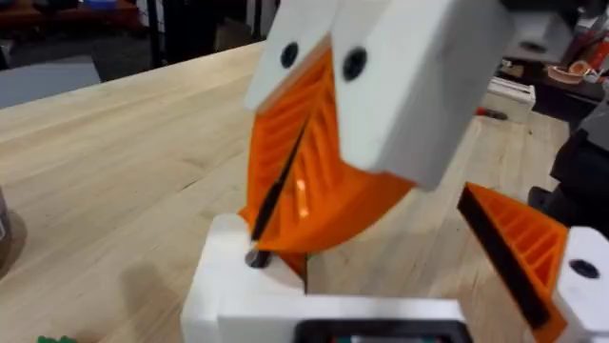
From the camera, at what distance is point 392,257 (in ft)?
1.213

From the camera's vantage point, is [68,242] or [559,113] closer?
[68,242]

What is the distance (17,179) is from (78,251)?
13.9cm

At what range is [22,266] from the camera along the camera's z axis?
298 mm

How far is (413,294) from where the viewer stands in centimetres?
33.6

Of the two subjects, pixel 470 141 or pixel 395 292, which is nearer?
pixel 395 292

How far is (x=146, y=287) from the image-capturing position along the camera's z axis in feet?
0.985

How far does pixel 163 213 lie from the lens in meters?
0.372

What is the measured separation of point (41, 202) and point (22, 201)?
0.059 ft

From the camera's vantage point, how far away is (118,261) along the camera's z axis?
31.7cm

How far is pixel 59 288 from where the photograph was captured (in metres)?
0.288

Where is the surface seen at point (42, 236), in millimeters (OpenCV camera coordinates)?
(-244, 58, 326)

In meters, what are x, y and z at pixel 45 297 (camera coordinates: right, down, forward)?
(-0.207, 0.099, 0.280)

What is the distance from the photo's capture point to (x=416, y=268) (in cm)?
36.4

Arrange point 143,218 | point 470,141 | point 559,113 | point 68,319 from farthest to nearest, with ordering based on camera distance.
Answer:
point 559,113 > point 470,141 > point 143,218 > point 68,319

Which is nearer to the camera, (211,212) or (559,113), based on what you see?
(211,212)

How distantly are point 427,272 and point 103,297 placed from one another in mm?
305

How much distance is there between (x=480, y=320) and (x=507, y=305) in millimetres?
43

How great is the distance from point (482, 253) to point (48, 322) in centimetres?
42.2

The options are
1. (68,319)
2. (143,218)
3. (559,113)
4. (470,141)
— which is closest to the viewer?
(68,319)

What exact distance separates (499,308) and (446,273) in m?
0.055

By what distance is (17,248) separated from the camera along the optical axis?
0.312m

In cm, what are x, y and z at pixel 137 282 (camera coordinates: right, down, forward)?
(-14.4, 9.4, 30.3)
